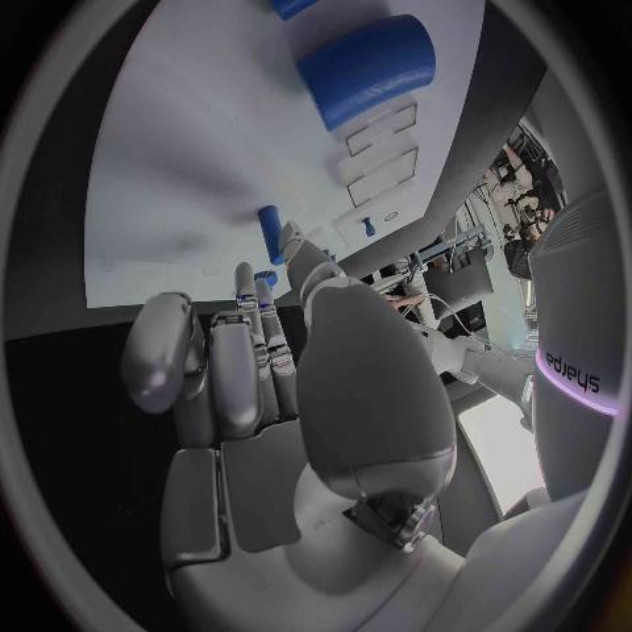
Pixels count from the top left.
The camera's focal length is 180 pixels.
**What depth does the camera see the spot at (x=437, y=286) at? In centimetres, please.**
120.2 cm

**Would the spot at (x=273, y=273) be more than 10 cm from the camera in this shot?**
Yep

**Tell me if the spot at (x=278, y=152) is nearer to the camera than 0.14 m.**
Yep

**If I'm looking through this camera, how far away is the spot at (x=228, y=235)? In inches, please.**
5.8 in

